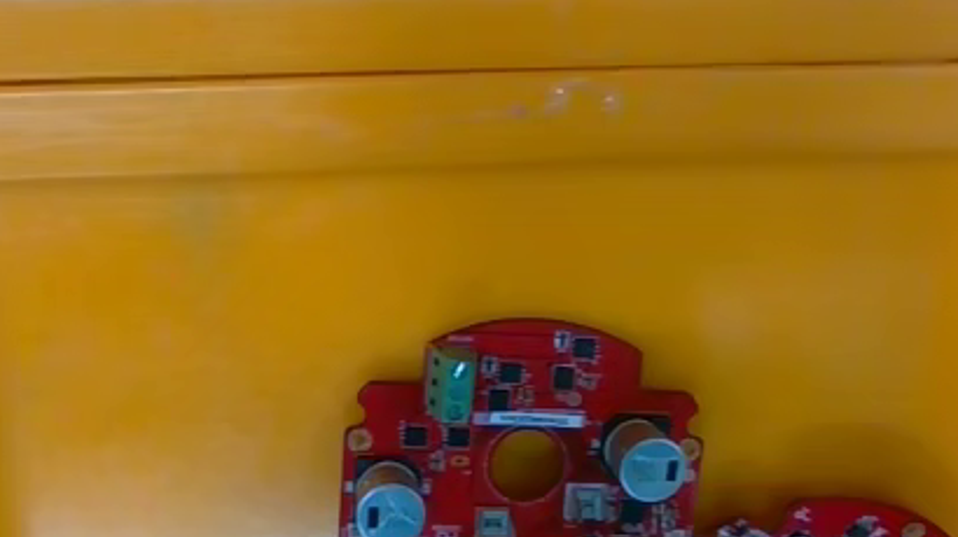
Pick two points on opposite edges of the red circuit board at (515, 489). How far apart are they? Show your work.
Physical size ≈ 9.0 cm
Edges: (345, 480), (692, 500)
Size in the image = sqrt((692 - 345)^2 + (500 - 480)^2) = 348 px
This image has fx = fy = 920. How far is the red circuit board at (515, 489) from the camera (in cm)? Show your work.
Depth = focal length * physical size / size in the image = 920 * 9.0 / 348 = 23.8 cm
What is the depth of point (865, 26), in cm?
14.6
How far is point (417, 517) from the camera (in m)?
0.214
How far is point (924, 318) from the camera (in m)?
0.235
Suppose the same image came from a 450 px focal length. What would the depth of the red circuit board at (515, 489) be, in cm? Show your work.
Depth = focal length * physical size / size in the image = 450 * 9.0 / 348 = 11.6 cm
